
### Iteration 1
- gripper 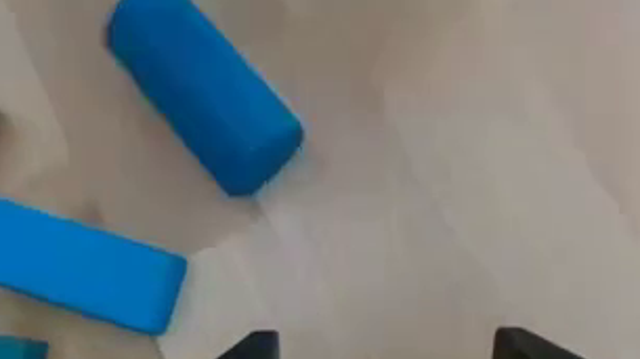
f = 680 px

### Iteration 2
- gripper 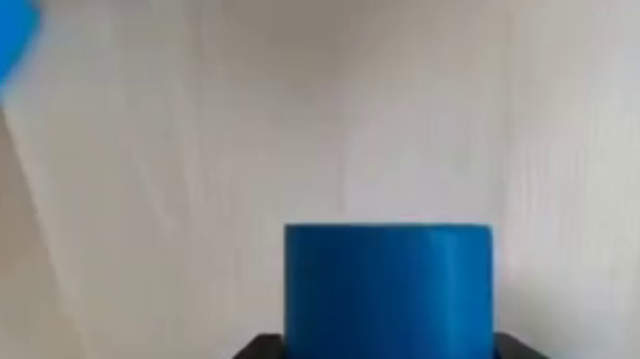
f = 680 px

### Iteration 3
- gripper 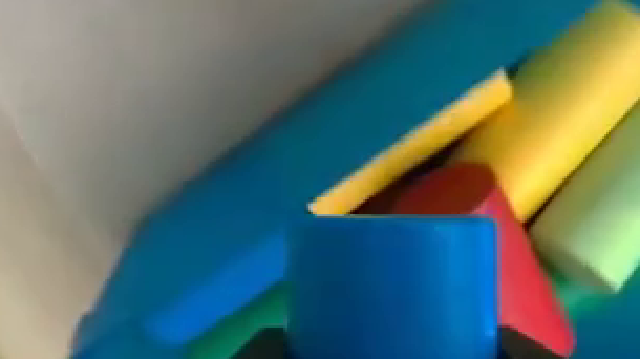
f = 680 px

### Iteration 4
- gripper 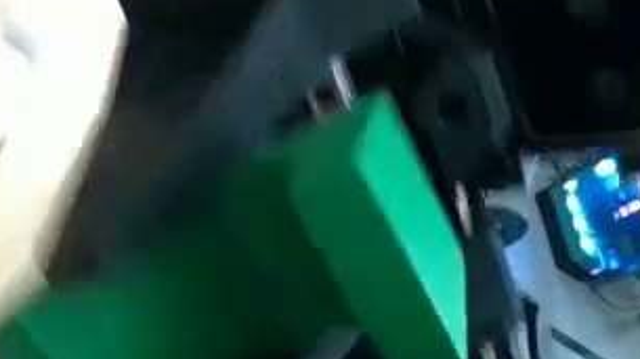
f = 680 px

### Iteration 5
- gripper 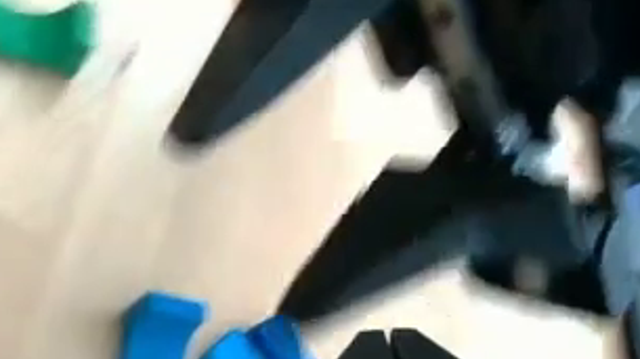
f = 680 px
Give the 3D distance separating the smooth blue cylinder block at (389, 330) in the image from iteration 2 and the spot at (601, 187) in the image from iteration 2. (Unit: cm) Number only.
15.1
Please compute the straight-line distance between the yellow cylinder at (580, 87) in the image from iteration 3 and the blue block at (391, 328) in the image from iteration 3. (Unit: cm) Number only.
12.2
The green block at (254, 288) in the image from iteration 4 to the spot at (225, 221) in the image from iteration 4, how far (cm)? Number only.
1.2
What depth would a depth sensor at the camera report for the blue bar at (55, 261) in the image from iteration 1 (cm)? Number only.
20.2
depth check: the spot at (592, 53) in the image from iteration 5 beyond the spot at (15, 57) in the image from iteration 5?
nope
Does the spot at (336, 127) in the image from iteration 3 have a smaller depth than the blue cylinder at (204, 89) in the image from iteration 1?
yep
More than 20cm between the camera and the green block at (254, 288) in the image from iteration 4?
nope
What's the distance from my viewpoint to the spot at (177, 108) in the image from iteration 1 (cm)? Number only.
20.1
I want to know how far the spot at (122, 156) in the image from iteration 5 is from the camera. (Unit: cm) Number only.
36.6
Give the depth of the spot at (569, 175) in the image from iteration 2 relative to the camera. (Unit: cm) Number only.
20.9
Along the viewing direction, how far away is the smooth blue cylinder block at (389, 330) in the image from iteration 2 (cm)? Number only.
8.3
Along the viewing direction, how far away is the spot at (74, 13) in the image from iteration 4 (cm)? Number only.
49.3
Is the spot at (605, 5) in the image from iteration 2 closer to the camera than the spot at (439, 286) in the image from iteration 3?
nope
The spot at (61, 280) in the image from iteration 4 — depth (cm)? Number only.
9.2
